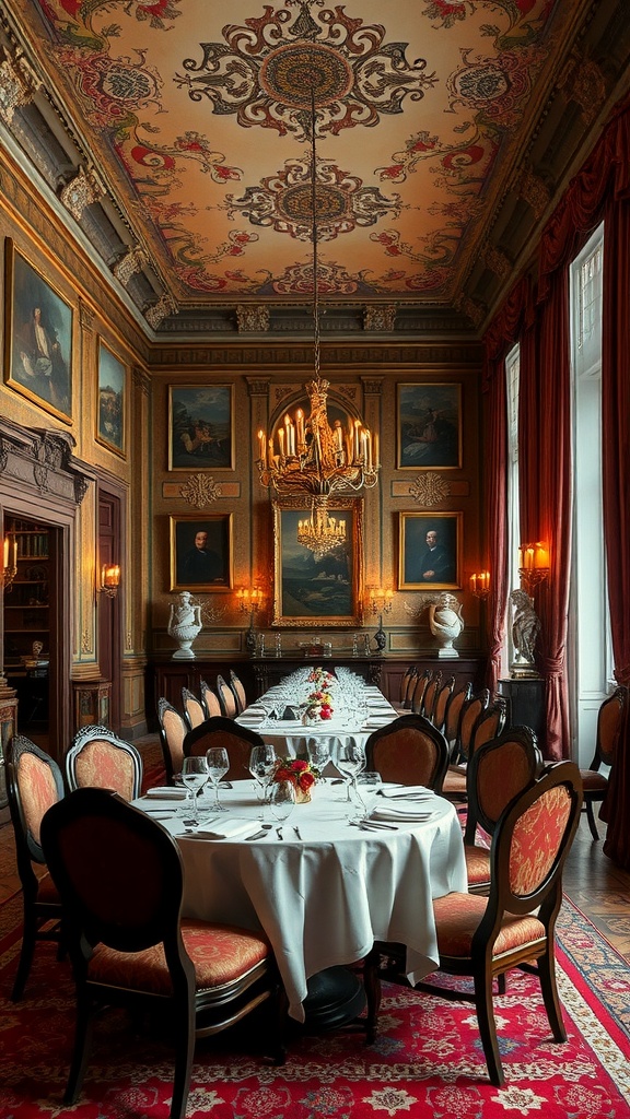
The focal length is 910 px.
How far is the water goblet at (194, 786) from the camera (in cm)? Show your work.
Edges: (189, 757), (199, 824)
Real size: about 27.6 cm
Apparent size = sqrt((199 - 189)^2 + (824 - 757)^2) = 68 px
Distance = focal length * real size / apparent size = 910 * 27.6 / 68 = 369.4 cm
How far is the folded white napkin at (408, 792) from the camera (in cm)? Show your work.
Edges: (378, 791), (433, 794)
Real size: about 24.7 cm
Apparent size = sqrt((433 - 378)^2 + (794 - 791)^2) = 55 px
Distance = focal length * real size / apparent size = 910 * 24.7 / 55 = 408.7 cm
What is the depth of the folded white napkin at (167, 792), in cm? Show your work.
Edges: (146, 792), (188, 793)
Real size: about 18.5 cm
Apparent size = sqrt((188 - 146)^2 + (793 - 792)^2) = 42 px
Distance = focal length * real size / apparent size = 910 * 18.5 / 42 = 400.8 cm
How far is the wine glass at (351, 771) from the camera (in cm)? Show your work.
Edges: (352, 739), (348, 799)
Real size: about 25.5 cm
Apparent size = sqrt((352 - 348)^2 + (799 - 739)^2) = 60 px
Distance = focal length * real size / apparent size = 910 * 25.5 / 60 = 386.8 cm
